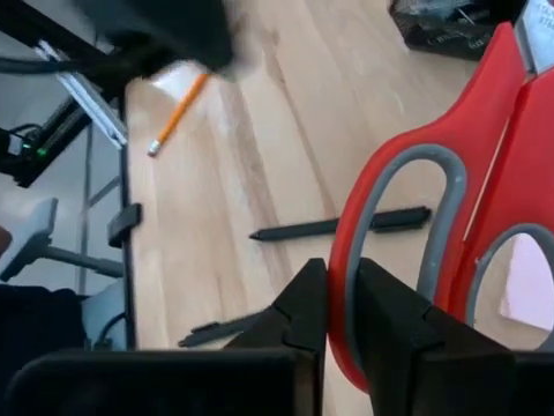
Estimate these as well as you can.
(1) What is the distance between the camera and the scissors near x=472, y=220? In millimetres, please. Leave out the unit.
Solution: 99
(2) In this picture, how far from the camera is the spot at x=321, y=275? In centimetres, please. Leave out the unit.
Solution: 9.0
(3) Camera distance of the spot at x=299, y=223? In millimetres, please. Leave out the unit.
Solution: 277
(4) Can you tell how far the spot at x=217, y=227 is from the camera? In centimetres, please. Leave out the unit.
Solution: 33.3
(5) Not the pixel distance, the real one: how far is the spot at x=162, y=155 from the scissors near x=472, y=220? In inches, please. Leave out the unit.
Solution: 15.0
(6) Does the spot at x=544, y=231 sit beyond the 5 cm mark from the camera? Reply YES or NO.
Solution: YES
